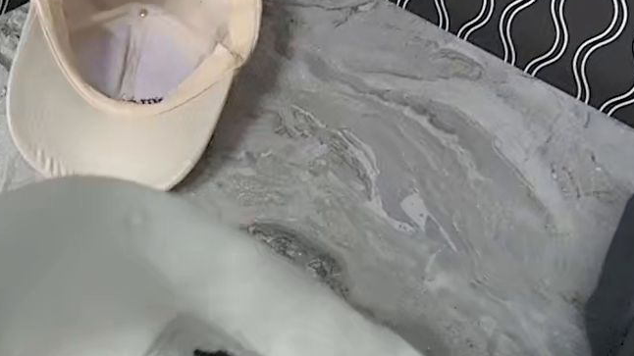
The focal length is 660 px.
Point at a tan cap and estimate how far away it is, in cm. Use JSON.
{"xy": [141, 12], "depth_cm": 67.4}
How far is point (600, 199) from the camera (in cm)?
56.2
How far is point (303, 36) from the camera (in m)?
0.703
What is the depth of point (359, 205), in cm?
55.0
